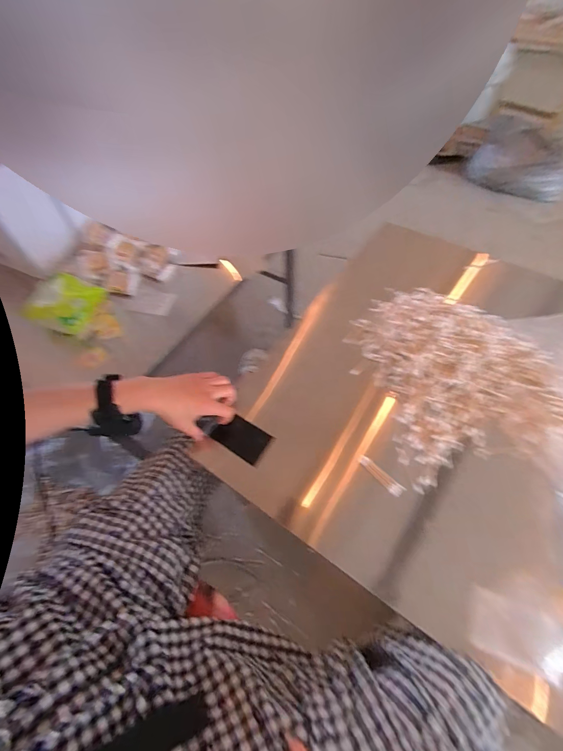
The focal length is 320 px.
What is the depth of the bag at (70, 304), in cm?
70.1
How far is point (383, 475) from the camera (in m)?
0.50
